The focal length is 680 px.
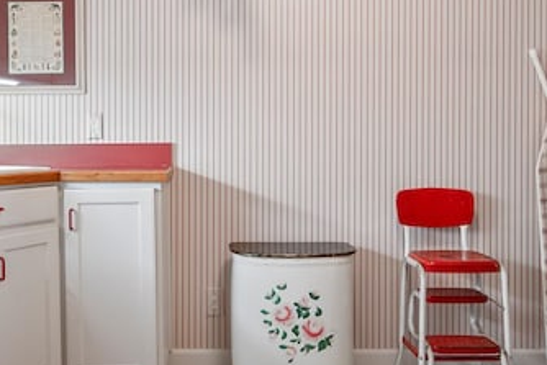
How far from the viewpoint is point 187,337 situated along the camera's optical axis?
306 centimetres

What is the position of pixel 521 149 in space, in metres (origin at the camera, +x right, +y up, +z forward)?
(1.09, 0.15, 3.12)

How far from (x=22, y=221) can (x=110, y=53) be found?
89 cm

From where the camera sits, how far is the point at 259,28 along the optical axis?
2.97 metres

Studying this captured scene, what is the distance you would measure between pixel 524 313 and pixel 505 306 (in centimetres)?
47

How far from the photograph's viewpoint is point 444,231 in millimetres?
3108

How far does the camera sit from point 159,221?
2666 mm

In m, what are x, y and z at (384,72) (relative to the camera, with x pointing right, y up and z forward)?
(0.49, 0.49, 3.04)

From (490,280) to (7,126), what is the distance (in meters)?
2.25

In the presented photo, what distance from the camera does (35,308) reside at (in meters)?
2.53

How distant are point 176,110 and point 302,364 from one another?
3.89 feet

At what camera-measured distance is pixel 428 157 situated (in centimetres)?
309

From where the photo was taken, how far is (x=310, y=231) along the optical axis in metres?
3.07

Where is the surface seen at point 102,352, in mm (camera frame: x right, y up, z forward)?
(-669, -662, 2642)

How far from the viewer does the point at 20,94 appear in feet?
9.54

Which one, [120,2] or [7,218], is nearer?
[7,218]

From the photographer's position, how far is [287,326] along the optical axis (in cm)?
271

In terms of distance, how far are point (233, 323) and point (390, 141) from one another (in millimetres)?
1056

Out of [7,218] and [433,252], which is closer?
[7,218]

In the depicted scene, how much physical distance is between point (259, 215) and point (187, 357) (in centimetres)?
70

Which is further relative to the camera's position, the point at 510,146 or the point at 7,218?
the point at 510,146
